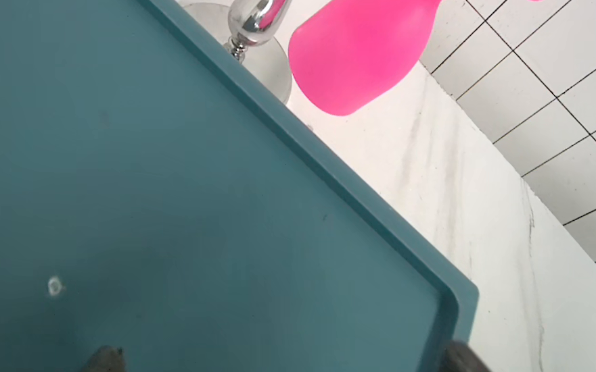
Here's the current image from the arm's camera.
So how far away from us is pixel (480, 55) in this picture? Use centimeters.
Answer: Pixel (480, 55) appears at a camera distance of 63.5 centimeters.
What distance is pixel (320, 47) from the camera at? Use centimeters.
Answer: The z-distance from the camera to pixel (320, 47) is 32.3 centimeters.
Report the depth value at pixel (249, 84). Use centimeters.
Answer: The z-distance from the camera to pixel (249, 84) is 15.9 centimeters.
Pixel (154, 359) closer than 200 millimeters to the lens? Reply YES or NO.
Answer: YES
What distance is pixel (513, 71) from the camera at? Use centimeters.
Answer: Pixel (513, 71) has a depth from the camera of 61.8 centimeters.
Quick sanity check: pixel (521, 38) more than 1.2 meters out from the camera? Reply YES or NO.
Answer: NO
